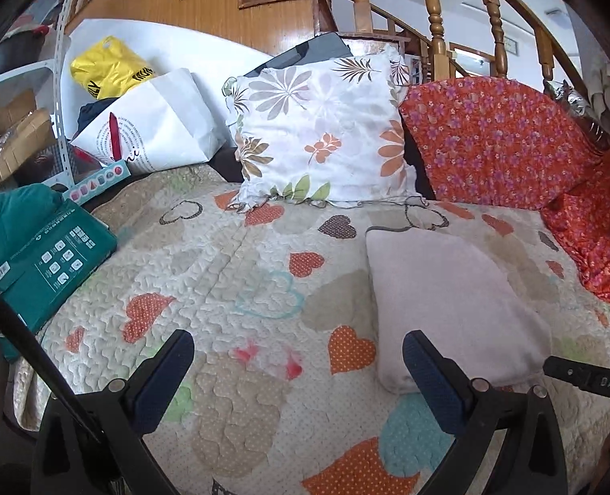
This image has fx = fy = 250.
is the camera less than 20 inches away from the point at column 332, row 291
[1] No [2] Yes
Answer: 2
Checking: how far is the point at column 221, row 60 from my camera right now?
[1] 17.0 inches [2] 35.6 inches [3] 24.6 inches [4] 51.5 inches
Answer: 3
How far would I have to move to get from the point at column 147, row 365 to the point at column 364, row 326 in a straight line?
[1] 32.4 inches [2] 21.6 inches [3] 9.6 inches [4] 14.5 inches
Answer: 3
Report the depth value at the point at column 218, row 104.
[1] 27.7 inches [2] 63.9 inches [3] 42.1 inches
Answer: 1
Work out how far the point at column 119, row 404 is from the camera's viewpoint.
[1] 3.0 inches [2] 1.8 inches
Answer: 2
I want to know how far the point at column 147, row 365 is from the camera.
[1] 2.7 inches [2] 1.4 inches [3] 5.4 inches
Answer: 1
